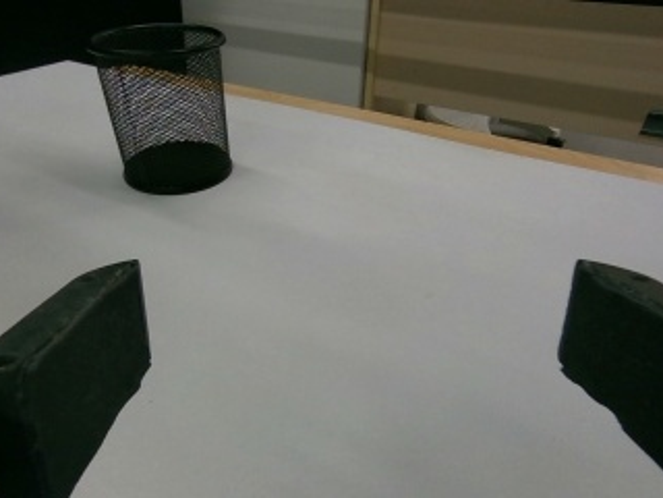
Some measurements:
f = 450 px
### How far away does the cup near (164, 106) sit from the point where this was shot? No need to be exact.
29 centimeters.

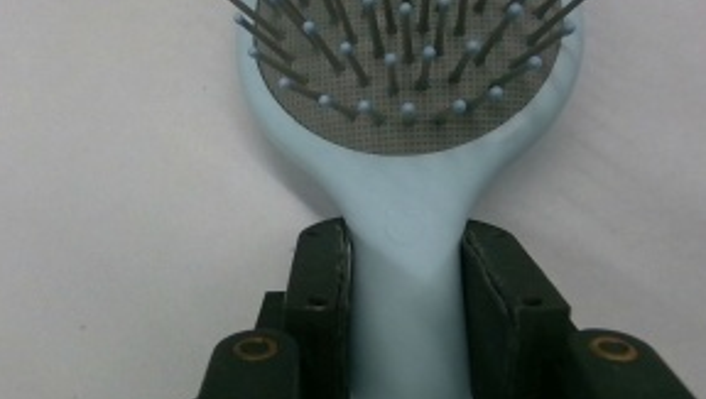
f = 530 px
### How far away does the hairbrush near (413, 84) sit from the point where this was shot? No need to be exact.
9 centimeters.

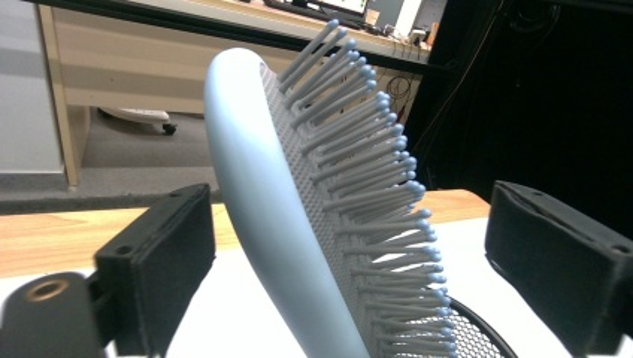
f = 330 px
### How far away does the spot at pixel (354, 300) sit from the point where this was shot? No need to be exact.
6 centimeters.

